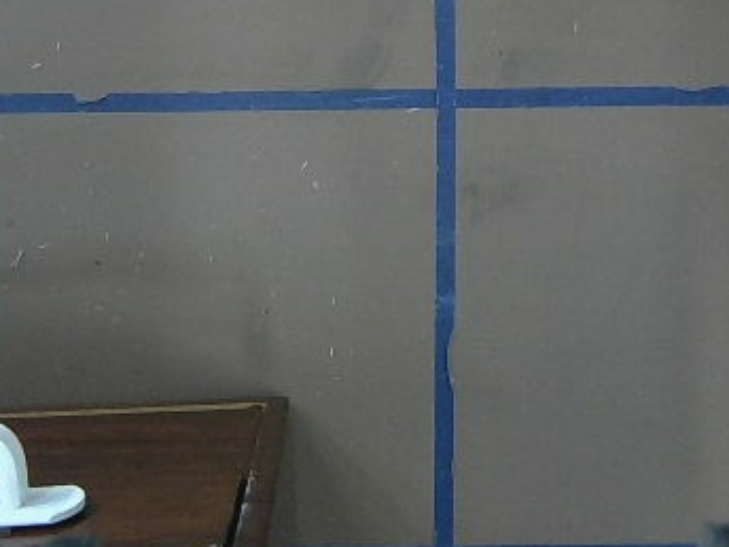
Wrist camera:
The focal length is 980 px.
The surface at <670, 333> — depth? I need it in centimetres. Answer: 52.7 cm
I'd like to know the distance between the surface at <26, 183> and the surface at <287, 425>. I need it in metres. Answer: 0.186 m
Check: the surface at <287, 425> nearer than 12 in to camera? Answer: no
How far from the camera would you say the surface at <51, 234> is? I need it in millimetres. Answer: 506 mm
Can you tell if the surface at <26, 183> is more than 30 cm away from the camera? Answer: yes
